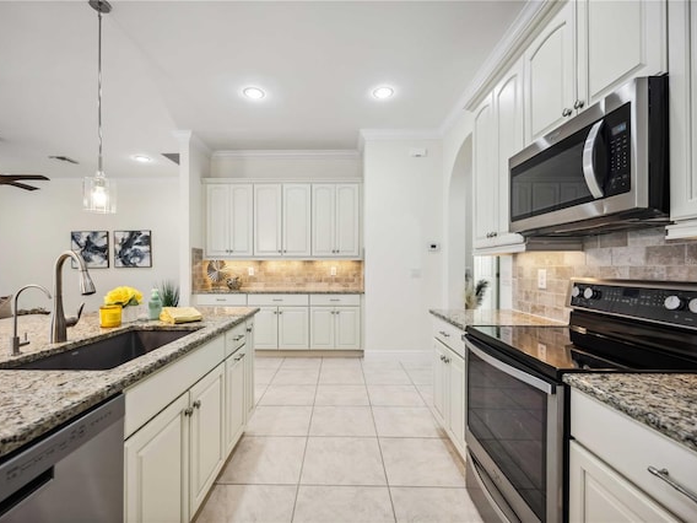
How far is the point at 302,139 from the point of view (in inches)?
167

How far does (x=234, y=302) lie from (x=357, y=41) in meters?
3.27

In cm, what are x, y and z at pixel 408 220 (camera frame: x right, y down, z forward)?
(74, -52, 411)

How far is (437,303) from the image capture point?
13.5 feet

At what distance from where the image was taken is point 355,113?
3575 millimetres

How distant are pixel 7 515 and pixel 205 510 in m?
1.27

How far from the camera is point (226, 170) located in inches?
187

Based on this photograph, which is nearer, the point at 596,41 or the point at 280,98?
the point at 596,41

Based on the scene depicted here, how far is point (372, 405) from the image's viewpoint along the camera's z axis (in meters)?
2.83

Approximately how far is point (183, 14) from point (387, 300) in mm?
3316

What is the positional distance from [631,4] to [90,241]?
7.67 metres

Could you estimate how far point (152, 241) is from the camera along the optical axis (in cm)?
610

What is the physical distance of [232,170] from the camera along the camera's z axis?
4.75 m

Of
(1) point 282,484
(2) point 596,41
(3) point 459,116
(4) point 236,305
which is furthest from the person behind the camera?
(4) point 236,305

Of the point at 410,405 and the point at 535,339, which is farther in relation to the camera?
the point at 410,405

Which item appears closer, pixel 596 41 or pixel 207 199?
pixel 596 41

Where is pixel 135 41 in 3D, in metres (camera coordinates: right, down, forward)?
(-1.59, -1.64, 2.35)

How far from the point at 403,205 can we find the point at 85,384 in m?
3.68

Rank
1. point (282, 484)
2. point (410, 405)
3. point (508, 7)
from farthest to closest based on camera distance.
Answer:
point (410, 405) > point (508, 7) > point (282, 484)

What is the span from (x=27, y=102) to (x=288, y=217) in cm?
299

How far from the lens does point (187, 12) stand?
2.09m

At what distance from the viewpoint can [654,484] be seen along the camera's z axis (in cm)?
79

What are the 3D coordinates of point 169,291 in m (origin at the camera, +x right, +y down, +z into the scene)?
(-3.11, 0.52, 5.49)
